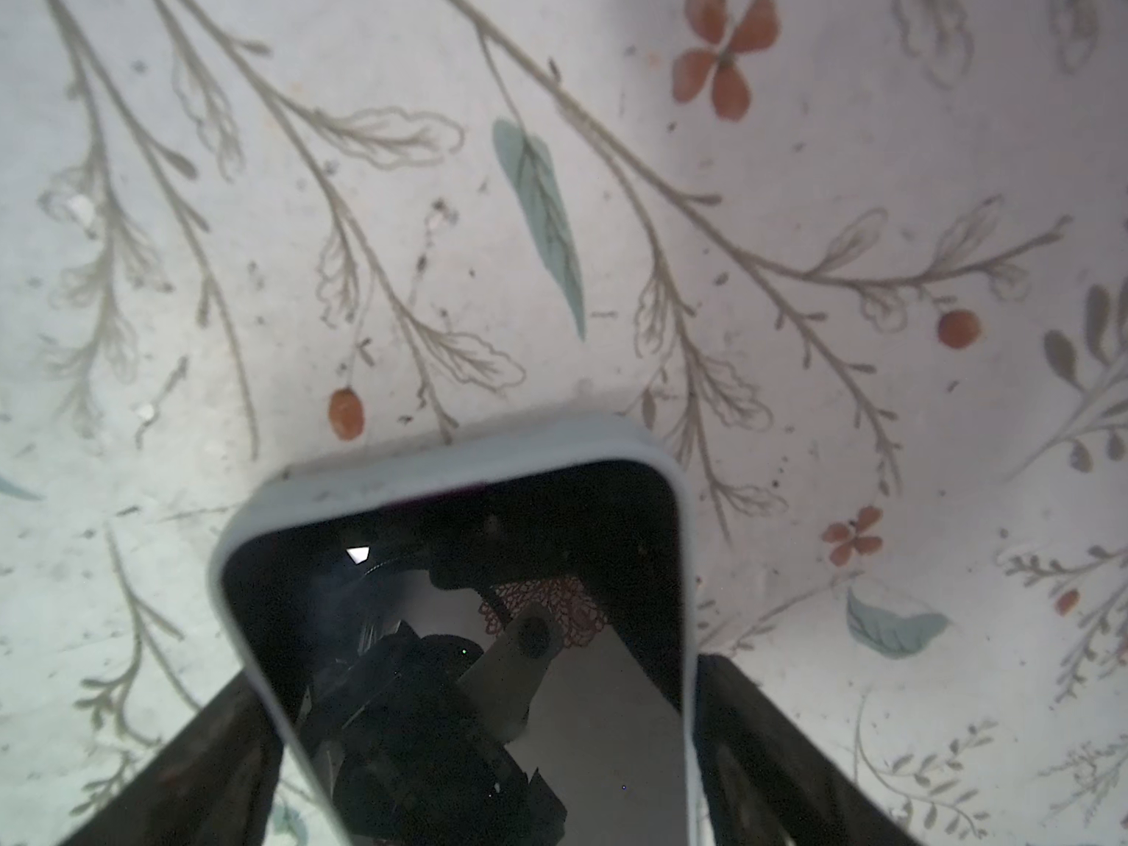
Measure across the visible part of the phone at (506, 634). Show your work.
Physical size ≈ 7.3 cm
Edges: (235, 644), (688, 629)
Size in the image = √((688 − 235)² + (644 − 629)²) = 453 px
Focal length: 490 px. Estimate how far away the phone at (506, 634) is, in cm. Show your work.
Depth = focal length × physical size / size in the image = 490 × 7.3 / 453 = 7.9 cm
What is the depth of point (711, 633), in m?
0.10
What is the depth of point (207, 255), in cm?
6.5
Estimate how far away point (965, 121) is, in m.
0.07
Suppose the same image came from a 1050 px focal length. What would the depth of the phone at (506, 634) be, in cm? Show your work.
Depth = focal length × physical size / size in the image = 1050 × 7.3 / 453 = 16.9 cm
